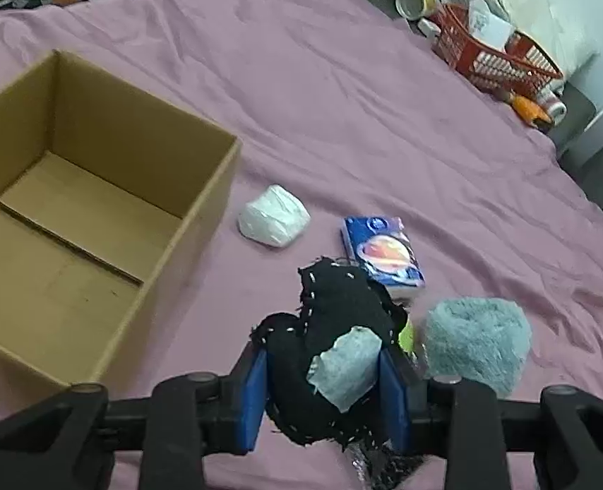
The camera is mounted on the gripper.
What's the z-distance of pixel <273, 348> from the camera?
5.3 in

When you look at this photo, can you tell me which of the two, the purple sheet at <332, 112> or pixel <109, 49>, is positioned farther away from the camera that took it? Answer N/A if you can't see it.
the purple sheet at <332, 112>

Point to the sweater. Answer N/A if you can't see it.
N/A

